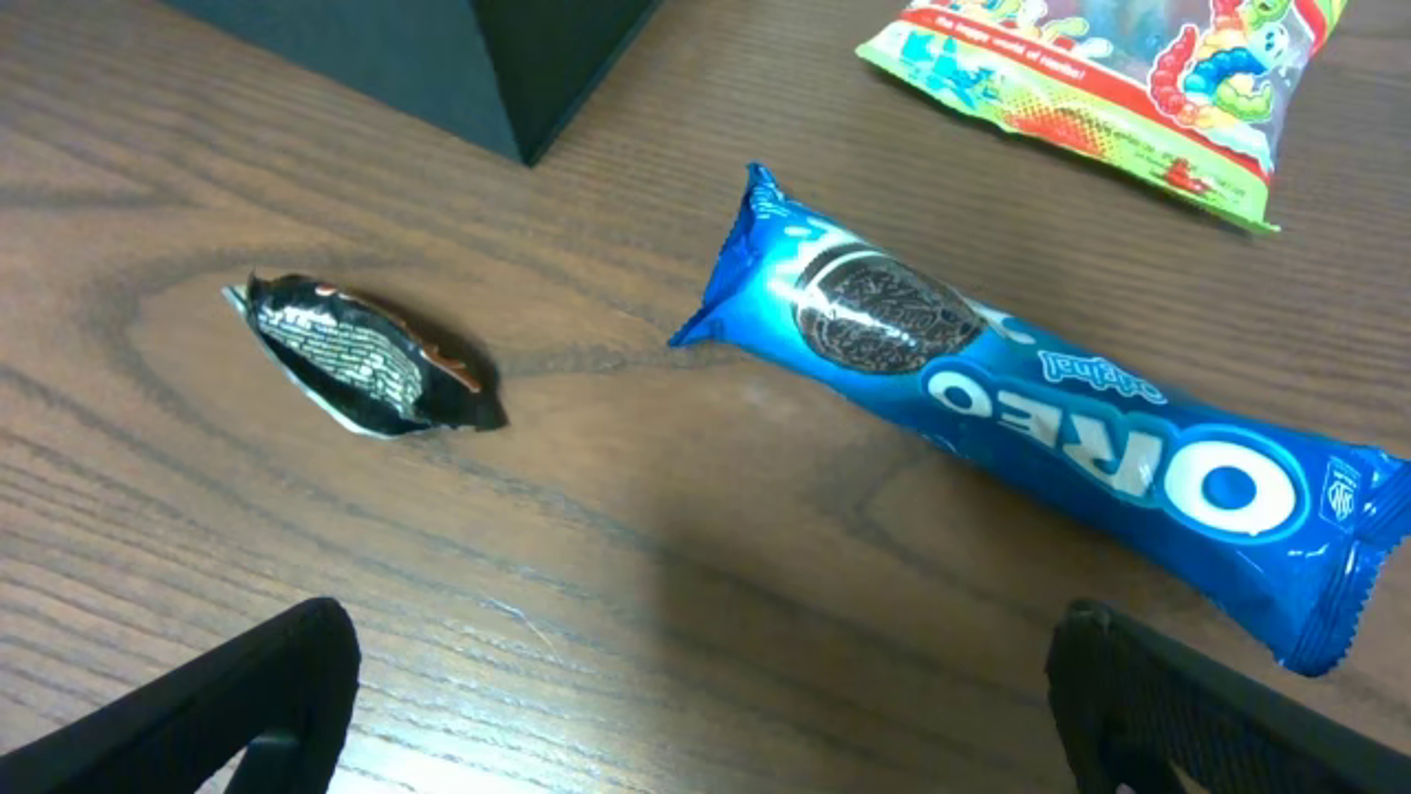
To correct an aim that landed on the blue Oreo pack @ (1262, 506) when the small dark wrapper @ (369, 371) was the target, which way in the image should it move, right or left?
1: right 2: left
2
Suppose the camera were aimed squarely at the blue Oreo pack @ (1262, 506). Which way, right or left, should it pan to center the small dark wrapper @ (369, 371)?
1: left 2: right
1
